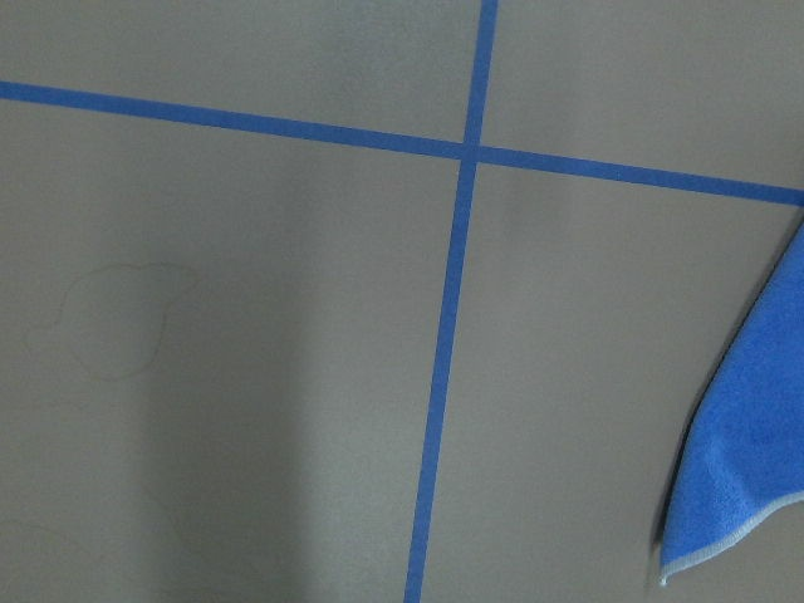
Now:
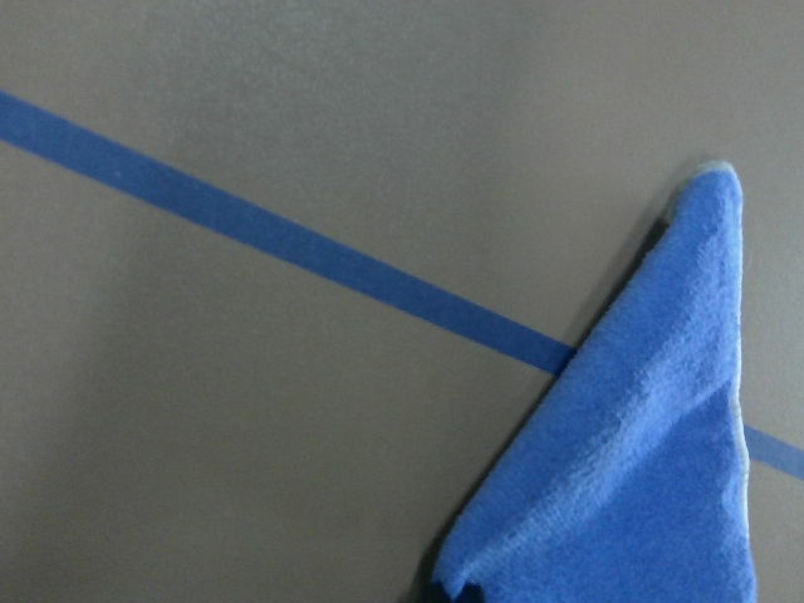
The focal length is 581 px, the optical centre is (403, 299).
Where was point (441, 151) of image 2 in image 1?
[737, 122]
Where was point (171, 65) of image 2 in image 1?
[624, 127]
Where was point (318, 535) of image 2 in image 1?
[722, 295]
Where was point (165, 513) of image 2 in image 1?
[663, 294]
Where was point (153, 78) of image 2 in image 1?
[620, 134]
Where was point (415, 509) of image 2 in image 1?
[760, 279]
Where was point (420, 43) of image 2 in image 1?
[717, 77]
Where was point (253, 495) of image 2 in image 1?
[693, 283]
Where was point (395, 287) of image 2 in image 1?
[730, 187]
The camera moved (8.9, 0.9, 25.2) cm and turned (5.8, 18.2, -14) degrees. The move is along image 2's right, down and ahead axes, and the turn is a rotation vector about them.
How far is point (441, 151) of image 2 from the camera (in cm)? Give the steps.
In image 1: (737, 122)
Lens distortion: small
Without the rotation = (737, 122) rotated by (-5.8, -18.2, 14) degrees = (542, 255)
Shift in y = 255 - 151 = 104 px
Pixels from centre = 255 - 299 = -44 px
Depth = (focal length * move down - pixels from centre * move ahead) / shift = (581 * 0.9 - (-44) * 25.2) / 104 = (522.9 - (-1108.8)) / 104 = 1631.7 / 104 = 15.7 cm
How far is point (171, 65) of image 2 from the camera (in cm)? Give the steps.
In image 1: (624, 127)
Lens distortion: small
Without the rotation = (624, 127) rotated by (-5.8, -18.2, 14) degrees = (453, 231)
Shift in x = 453 - 171 = 282 px
Pixels from centre = 453 - 403 = 50 px
Depth = (focal length * move right - pixels from centre * move ahead) / shift = (581 * 8.9 - 50 * 25.2) / 282 = (5170.9 - 1260) / 282 = 3910.9 / 282 = 13.9 cm
